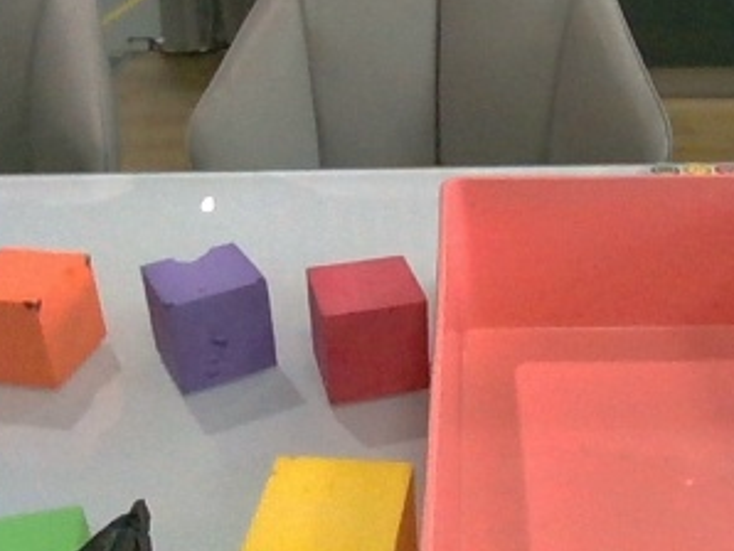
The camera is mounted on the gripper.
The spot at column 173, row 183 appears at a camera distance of 88cm.
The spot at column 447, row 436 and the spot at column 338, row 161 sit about 70cm from each other.
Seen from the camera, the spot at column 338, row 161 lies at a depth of 108cm.
